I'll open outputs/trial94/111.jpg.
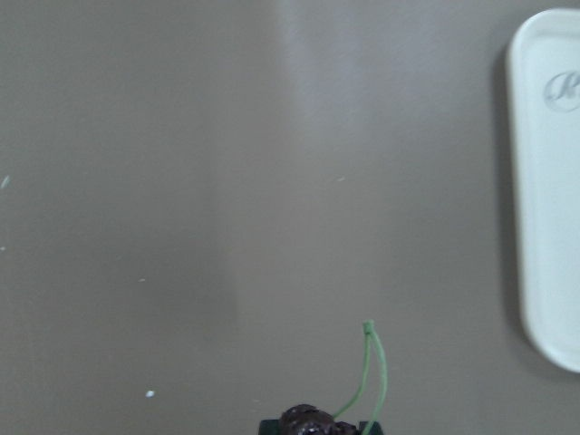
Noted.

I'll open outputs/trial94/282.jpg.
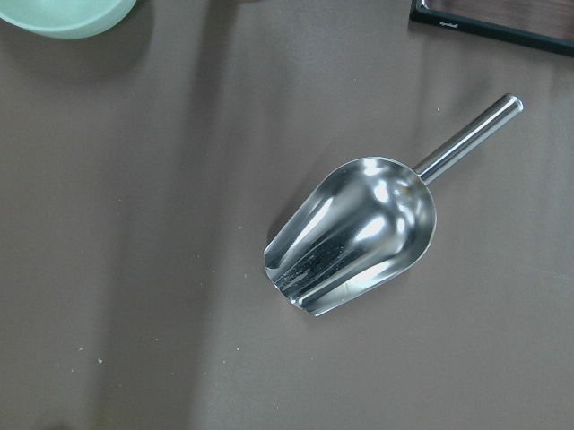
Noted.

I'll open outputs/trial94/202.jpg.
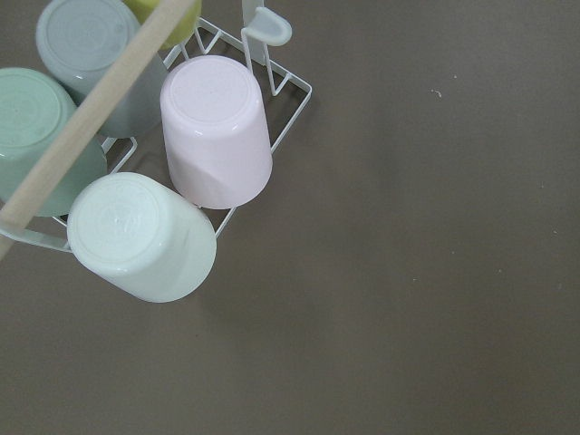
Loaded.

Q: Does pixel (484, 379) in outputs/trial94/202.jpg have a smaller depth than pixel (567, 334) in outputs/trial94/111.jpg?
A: No
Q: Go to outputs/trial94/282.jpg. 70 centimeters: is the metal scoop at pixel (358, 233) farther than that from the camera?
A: No
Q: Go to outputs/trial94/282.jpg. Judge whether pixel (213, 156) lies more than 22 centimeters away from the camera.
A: Yes
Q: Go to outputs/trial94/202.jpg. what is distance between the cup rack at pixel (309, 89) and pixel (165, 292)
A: 24.0 centimeters
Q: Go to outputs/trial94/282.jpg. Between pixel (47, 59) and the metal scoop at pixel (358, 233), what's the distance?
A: 30.2 centimeters
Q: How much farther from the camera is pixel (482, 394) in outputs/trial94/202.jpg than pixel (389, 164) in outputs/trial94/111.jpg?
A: 13.1 centimeters
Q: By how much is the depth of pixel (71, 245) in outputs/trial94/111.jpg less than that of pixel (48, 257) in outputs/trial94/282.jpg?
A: 12.5 centimeters
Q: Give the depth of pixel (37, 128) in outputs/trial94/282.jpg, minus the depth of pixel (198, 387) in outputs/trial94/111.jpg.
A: 13.1 centimeters
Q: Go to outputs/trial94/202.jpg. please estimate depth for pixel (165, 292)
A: 27.2 centimeters
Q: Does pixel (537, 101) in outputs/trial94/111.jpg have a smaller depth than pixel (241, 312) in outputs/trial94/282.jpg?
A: Yes
